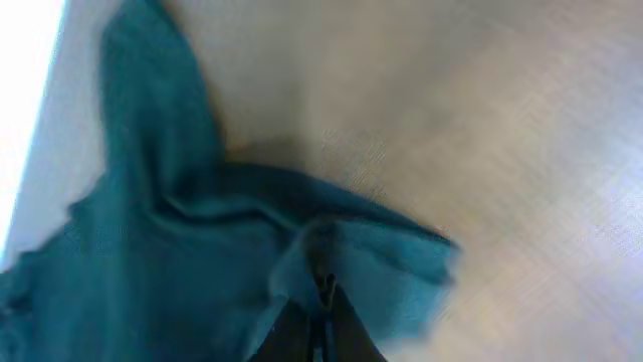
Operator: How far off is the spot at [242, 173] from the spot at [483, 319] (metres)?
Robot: Around 0.170m.
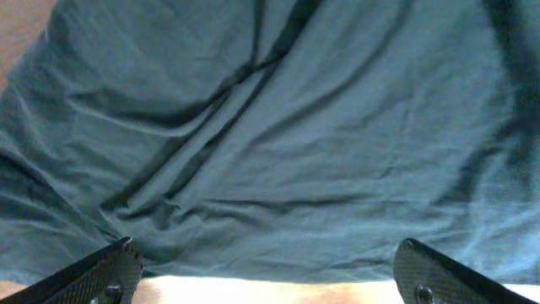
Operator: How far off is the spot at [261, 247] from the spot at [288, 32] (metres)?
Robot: Around 0.224m.
